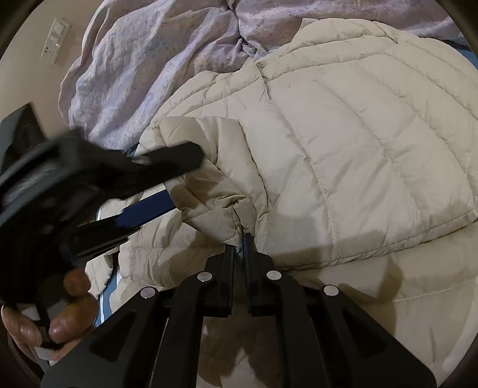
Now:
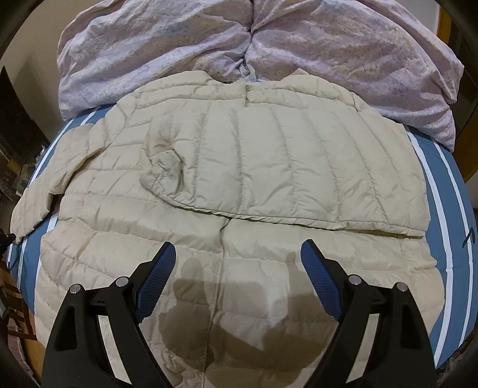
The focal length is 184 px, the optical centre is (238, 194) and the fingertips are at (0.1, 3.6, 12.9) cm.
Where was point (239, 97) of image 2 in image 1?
[255, 79]
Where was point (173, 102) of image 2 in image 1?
[188, 118]
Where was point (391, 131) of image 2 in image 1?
[450, 51]
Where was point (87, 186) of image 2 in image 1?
[135, 239]
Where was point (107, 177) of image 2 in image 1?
[149, 226]
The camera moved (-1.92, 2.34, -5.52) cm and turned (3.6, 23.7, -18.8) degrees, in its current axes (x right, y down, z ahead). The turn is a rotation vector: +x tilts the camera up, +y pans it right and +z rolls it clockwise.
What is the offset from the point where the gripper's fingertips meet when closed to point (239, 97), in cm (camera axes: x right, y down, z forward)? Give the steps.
In image 1: (255, 79)
Lens distortion: too large to triangulate
Estimated depth ≈ 25.5 cm
Right of the camera ≈ 0.2 cm
Down from the camera ≈ -15.0 cm
Offset = (right, down, depth) - fingertips = (0.2, -15.0, 25.5) - (0.1, 3.6, 12.9) = (0.1, -18.6, 12.6) cm
Would the fingertips close on that exact spot? no
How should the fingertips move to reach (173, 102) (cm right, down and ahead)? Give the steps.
In image 1: (188, 118)
Lens distortion: too large to triangulate
Estimated depth ≈ 25.8 cm
Right of the camera ≈ -10.5 cm
Down from the camera ≈ -14.8 cm
Offset = (right, down, depth) - fingertips = (-10.5, -14.8, 25.8) - (0.1, 3.6, 12.9) = (-10.6, -18.4, 12.9) cm
Would the fingertips close on that exact spot? no
